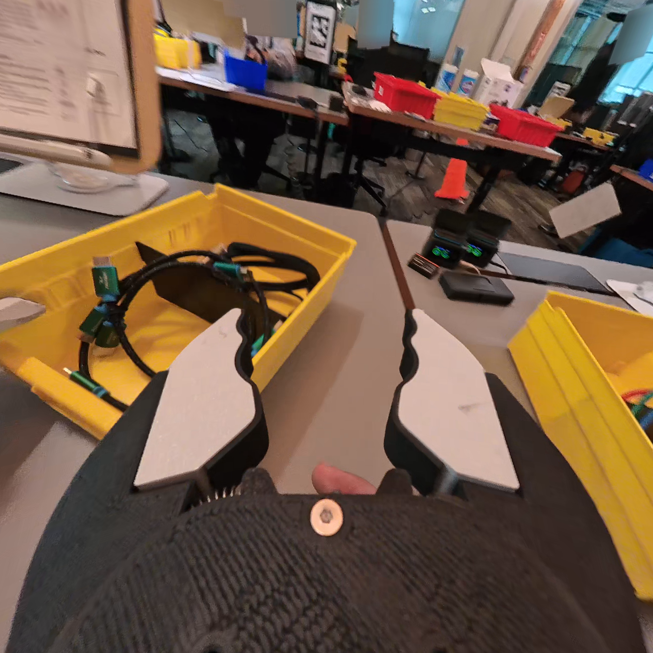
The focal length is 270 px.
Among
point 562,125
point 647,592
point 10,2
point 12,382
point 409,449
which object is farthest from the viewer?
point 562,125

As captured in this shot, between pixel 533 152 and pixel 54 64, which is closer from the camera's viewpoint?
pixel 54 64

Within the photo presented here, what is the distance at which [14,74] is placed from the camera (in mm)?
333

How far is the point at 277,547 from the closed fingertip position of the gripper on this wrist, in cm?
10.9

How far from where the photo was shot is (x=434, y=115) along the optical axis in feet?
4.876

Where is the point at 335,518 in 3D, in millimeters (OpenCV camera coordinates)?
(2, 36, 51)

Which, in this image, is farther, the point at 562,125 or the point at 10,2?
the point at 562,125

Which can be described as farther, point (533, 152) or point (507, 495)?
point (533, 152)

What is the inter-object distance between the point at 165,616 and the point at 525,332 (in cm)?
46.9

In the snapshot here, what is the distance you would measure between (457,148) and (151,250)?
1.825 m

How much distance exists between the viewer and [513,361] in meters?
0.412

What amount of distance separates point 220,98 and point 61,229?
4.518 feet

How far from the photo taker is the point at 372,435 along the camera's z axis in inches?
11.33

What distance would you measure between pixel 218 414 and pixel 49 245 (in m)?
0.488

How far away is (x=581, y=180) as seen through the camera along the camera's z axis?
158.67 inches

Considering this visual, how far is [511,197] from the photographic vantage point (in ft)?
11.646

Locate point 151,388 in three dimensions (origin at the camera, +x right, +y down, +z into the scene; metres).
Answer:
(-0.052, 0.019, 0.081)

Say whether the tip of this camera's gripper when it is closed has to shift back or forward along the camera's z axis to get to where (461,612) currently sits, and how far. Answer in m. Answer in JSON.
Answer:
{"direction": "back", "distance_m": 0.105}

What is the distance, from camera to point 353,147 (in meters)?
1.783

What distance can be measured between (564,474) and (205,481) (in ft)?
0.262

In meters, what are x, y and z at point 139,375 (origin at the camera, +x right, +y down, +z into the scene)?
(-0.187, 0.049, 0.273)

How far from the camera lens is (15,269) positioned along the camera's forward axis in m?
0.217

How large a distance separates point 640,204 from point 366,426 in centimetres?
324.9

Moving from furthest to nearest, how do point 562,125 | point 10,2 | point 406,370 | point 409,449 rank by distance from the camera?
point 562,125, point 10,2, point 406,370, point 409,449

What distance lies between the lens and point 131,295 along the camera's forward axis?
0.271 meters

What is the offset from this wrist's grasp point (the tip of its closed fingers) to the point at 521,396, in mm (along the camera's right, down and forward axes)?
(262, 102, 224)

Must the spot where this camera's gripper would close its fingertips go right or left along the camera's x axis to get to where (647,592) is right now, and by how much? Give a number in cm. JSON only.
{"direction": "right", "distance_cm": 24.6}
